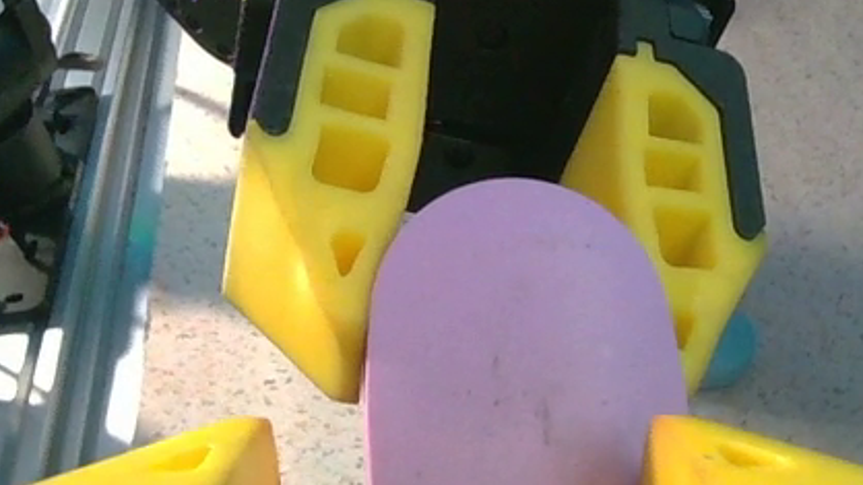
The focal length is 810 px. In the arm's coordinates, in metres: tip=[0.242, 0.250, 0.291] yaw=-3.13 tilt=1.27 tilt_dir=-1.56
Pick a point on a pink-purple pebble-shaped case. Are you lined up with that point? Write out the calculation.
Pink-purple pebble-shaped case: at (521, 337)
Where the gripper would land if lowered vertically: (461, 459)
Gap right in the image ≈ 0.008 m
Gap up in the image ≈ 0.013 m
Image right, in the arm's axes = (cos(yaw), sin(yaw)) = (cos(-3.13), sin(-3.13)) = (-1.000, -0.012)
Image up, in the arm's axes = (-sin(yaw), cos(yaw)) = (0.012, -1.000)
Move = gap right × image right + gap up × image up = 0.008 × (-1.000, -0.012) + 0.013 × (0.012, -1.000) = (-0.008, -0.013) m
Goal = tip + move = (0.242, 0.250) + (-0.008, -0.013) = (0.234, 0.237) m
Distance to move = √((-0.008)² + (-0.013)²) = 0.015 m
Lined up (within 0.02 m)? 0.015 < 0.02, so yes
